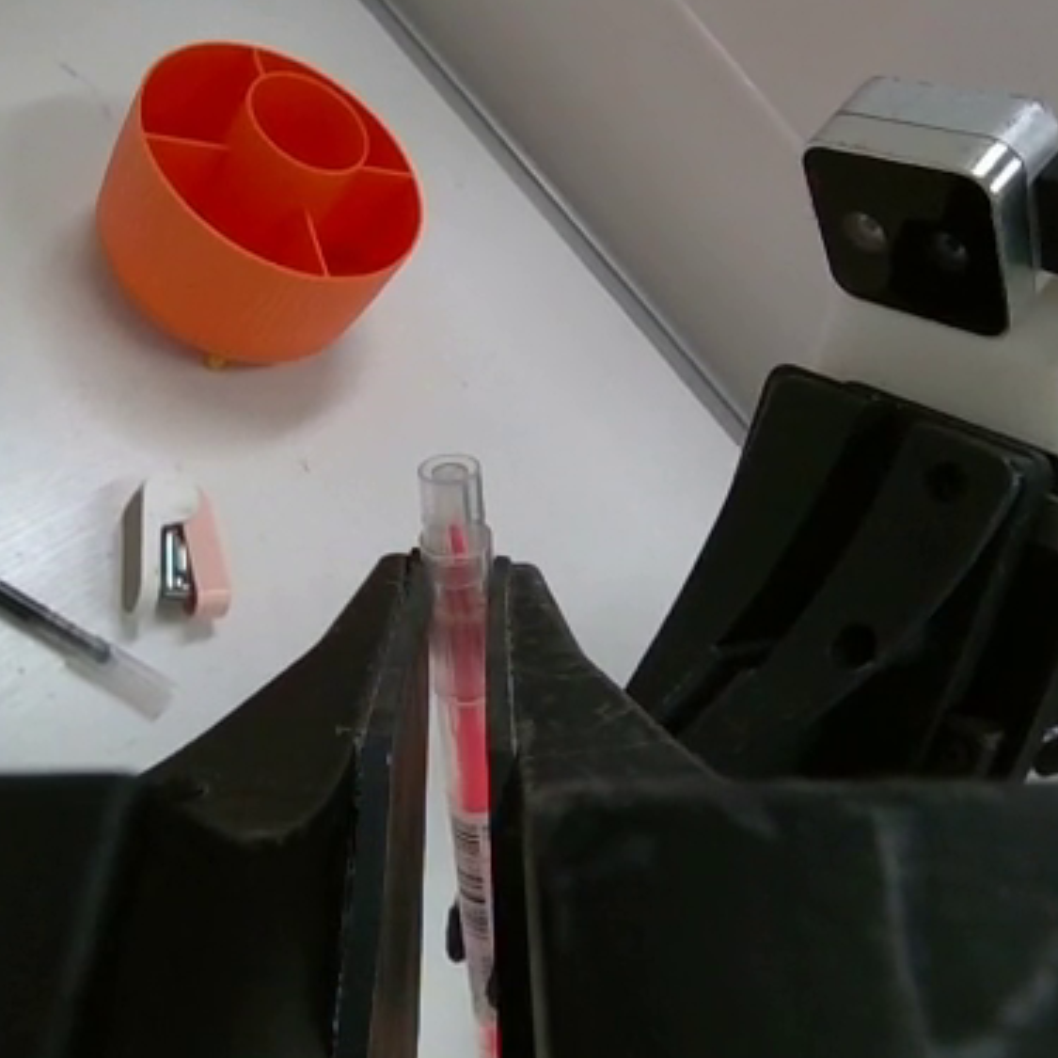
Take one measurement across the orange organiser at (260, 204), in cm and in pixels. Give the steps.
True size ≈ 14.6 cm
Opposite edges: (180, 340), (326, 79)
Size in pixels = √((326 - 180)² + (340 - 79)²) = 299 px
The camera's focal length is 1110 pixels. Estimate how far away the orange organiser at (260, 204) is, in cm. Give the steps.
Depth = focal length · true size / size in pixels = 1110 · 14.6 / 299 = 54.2 cm
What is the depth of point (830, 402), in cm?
21.2
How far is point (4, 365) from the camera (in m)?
0.50
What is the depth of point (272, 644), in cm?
50.7
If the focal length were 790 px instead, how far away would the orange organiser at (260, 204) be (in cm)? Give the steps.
Depth = focal length · true size / size in pixels = 790 · 14.6 / 299 = 38.6 cm
